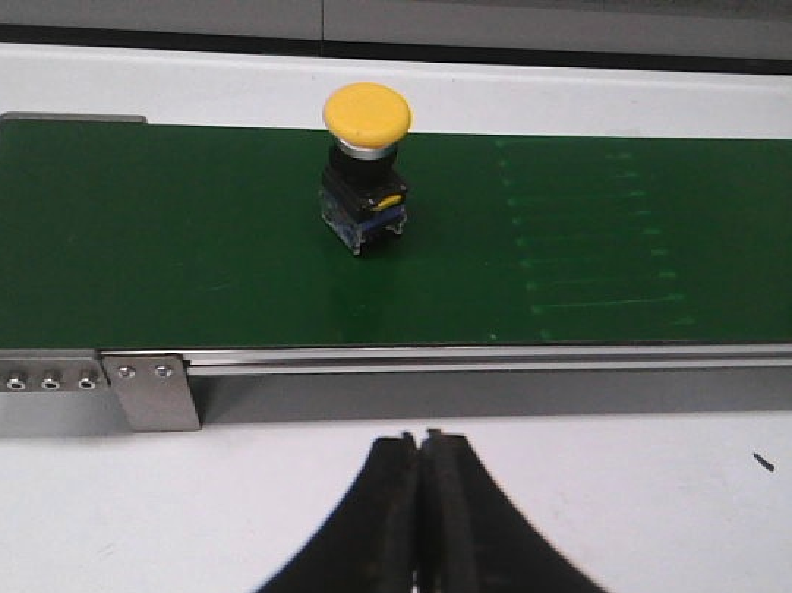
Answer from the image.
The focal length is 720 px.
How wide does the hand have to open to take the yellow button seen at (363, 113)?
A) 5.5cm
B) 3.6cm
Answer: B)
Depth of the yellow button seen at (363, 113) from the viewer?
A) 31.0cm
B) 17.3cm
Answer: A)
